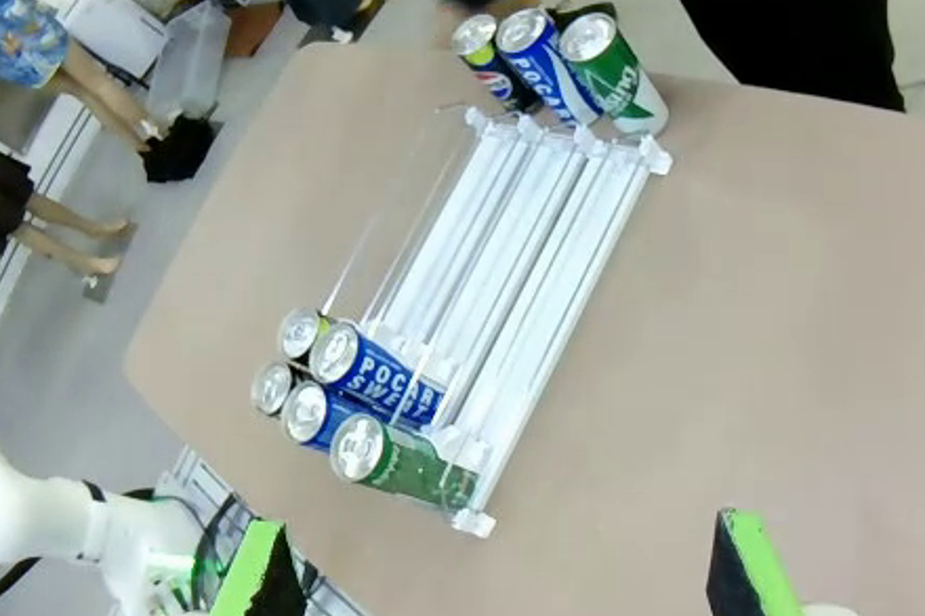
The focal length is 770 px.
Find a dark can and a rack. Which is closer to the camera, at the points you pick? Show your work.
Dark can: at (347, 362), depth ≈ 60.1 cm
Rack: at (484, 293), depth ≈ 73.6 cm
Comparison: 60.1 < 73.6
Closer to the camera: dark can
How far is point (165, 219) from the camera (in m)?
2.95
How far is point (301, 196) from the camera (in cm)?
97.1
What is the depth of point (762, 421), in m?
0.56
